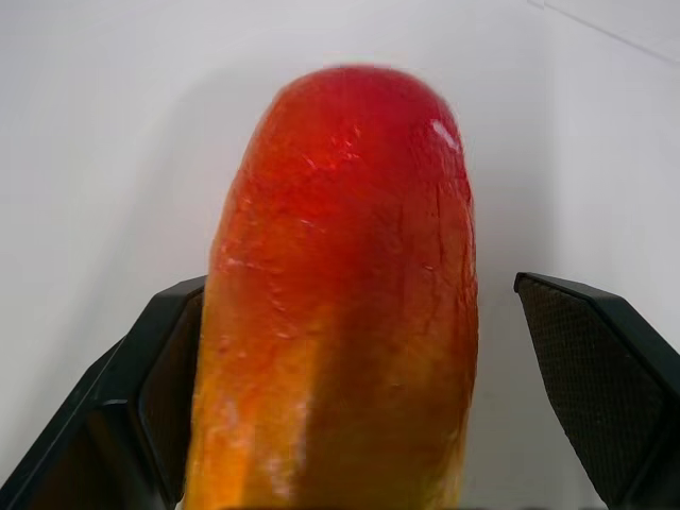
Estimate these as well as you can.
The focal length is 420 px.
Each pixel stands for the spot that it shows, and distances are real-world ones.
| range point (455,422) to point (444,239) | 0.03 m |
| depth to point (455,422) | 0.06 m |
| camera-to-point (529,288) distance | 0.09 m |
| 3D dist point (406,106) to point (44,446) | 0.07 m |
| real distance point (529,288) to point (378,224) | 0.05 m |
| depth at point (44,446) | 0.05 m |
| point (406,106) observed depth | 0.07 m |
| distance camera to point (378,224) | 0.06 m |
